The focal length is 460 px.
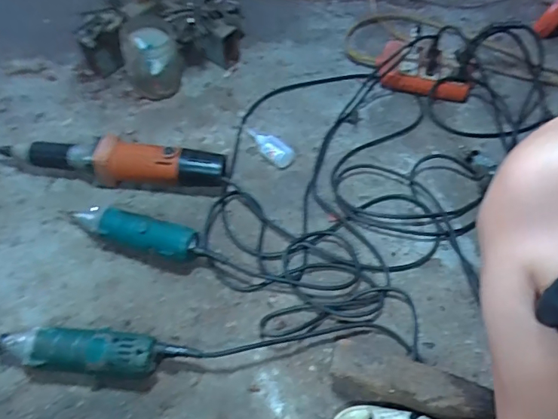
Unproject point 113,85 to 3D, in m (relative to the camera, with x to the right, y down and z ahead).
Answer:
(-0.323, -0.242, 0.895)

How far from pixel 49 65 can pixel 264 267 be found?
635 mm

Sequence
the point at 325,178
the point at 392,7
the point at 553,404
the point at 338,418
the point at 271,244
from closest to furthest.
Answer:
the point at 553,404
the point at 338,418
the point at 271,244
the point at 325,178
the point at 392,7

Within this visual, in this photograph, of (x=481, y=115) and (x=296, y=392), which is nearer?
(x=296, y=392)

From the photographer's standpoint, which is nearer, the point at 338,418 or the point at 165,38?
the point at 338,418

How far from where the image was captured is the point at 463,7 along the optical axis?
40.92 inches

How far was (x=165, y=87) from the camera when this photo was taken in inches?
35.07

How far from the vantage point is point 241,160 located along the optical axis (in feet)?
2.659

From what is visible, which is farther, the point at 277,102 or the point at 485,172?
the point at 277,102

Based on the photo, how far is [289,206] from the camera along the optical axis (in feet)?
2.432

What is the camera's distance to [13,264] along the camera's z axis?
2.199ft

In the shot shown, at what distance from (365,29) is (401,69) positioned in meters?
0.195

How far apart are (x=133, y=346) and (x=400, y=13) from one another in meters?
0.894

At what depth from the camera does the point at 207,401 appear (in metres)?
0.568

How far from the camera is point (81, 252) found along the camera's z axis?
681 mm

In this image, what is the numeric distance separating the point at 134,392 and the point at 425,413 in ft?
1.148

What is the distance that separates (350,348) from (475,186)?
0.382 meters

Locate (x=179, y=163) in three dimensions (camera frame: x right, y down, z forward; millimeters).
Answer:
(-155, -71, 711)

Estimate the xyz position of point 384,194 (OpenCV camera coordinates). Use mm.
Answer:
(173, -25, 749)

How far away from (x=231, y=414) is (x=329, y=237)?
0.928 ft

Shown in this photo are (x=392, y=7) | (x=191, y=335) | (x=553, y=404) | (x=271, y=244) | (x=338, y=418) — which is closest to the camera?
(x=553, y=404)

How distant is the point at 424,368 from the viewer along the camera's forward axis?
1.742 feet

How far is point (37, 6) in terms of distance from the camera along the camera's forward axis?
1.044 m
